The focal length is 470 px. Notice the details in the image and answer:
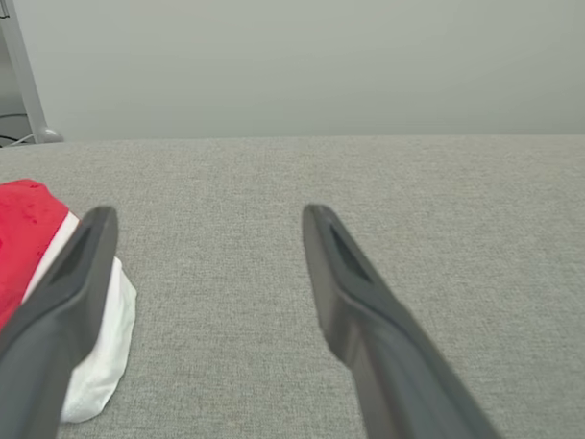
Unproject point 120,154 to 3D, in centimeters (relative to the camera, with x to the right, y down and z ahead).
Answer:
(-16.6, -6.4, 43.3)

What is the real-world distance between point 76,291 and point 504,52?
0.688m

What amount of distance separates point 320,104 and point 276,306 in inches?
17.99

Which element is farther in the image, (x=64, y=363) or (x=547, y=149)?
(x=547, y=149)

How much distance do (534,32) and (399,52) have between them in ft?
0.525

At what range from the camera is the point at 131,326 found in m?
0.264

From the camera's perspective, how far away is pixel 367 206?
37.3 centimetres

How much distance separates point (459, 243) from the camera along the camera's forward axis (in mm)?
345

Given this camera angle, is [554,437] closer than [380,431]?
No

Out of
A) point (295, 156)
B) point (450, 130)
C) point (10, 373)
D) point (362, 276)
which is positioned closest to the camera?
point (10, 373)

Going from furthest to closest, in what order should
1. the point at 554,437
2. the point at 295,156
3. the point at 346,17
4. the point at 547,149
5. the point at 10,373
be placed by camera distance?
the point at 346,17 → the point at 547,149 → the point at 295,156 → the point at 554,437 → the point at 10,373

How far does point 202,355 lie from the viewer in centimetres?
26.0

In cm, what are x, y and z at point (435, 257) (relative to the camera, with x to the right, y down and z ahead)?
(9.0, 2.4, 33.3)

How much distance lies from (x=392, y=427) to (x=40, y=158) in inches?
17.68

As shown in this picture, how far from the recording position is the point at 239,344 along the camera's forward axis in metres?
0.268

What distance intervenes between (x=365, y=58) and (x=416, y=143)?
22.2cm

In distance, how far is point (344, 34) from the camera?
0.624m

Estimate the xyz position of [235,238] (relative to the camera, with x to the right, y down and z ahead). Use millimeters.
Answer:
(-40, 14, 334)

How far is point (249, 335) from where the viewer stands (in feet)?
0.895

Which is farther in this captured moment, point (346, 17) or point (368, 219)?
point (346, 17)

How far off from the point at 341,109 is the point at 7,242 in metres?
0.537

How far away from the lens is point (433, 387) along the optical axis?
71 mm

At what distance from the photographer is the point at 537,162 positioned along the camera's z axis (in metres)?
0.449
